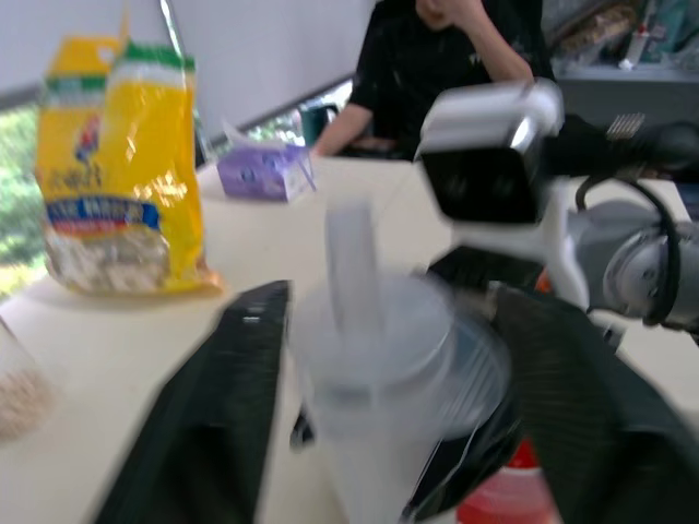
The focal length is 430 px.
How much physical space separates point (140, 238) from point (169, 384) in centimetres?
42.6

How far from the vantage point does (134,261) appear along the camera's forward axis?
447mm

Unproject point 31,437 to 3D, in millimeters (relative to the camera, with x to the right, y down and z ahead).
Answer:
(-243, 133, 324)

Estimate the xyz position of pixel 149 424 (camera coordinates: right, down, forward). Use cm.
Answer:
(-3.1, 2.5, 6.6)

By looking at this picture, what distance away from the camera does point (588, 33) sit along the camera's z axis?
1.28 m

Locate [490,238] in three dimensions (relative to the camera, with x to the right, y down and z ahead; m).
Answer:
(0.058, -0.011, 0.177)

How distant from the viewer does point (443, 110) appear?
161mm

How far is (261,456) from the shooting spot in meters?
0.08

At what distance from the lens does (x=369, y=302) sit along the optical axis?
3.87 inches

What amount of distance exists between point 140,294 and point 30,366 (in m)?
0.15

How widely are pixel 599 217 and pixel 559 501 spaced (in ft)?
0.64

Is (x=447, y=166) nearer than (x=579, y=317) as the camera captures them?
No

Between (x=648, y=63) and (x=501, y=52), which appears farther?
(x=648, y=63)

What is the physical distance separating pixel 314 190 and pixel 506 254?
531mm

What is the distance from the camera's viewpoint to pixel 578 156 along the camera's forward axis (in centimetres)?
13.7

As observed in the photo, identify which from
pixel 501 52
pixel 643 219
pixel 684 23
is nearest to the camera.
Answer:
pixel 643 219

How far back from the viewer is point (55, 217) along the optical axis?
470 mm

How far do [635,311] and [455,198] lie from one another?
135 mm

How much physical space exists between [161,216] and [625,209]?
415 mm

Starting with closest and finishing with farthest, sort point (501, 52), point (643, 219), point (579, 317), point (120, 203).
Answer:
point (579, 317) < point (643, 219) < point (120, 203) < point (501, 52)

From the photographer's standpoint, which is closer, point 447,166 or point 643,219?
point 447,166

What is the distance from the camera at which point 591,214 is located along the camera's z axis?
0.23 meters

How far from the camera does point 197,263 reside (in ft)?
1.55
